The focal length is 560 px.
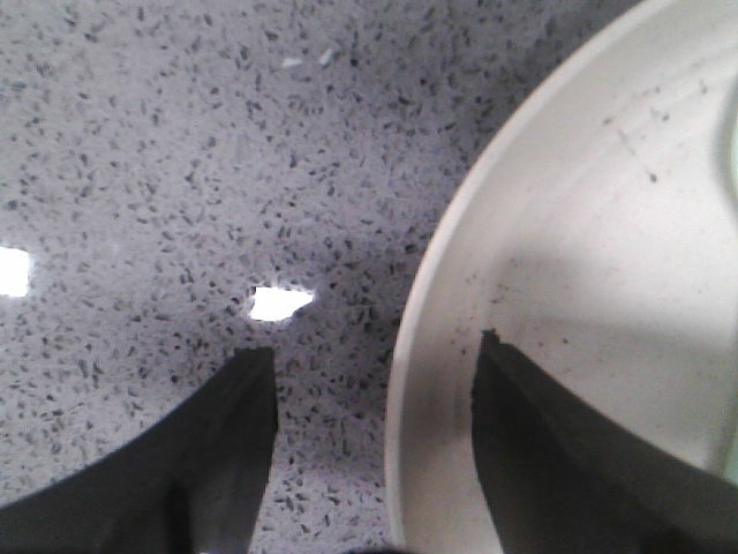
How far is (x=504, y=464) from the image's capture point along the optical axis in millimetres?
102

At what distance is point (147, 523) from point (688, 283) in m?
0.115

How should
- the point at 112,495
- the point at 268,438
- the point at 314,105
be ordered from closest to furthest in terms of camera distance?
the point at 112,495, the point at 268,438, the point at 314,105

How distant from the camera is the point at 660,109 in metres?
0.118

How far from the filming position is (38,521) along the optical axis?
0.201 feet

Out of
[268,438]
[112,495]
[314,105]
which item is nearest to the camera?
[112,495]

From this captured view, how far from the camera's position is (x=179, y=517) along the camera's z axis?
2.90 inches

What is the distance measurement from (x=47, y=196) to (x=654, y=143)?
0.145m

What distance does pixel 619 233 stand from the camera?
0.125 metres

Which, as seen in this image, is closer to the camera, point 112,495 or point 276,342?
point 112,495

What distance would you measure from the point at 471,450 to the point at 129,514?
0.289 feet

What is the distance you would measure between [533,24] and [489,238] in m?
0.049

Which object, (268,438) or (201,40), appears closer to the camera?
(268,438)

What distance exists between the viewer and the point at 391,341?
0.136 metres

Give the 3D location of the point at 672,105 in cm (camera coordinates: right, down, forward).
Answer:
(6.3, -3.0, 11.8)

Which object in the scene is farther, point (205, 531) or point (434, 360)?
point (434, 360)

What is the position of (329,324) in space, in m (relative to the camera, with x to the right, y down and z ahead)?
(-0.010, 0.018, 0.138)

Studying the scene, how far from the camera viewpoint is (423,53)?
5.15 inches

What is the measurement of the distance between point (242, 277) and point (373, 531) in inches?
2.77

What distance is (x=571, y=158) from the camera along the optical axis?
0.118 meters

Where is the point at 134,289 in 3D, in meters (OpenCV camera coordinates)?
(-0.060, 0.010, 0.144)

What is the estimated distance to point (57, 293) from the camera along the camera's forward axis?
0.147 metres

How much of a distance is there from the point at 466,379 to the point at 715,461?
0.058 metres
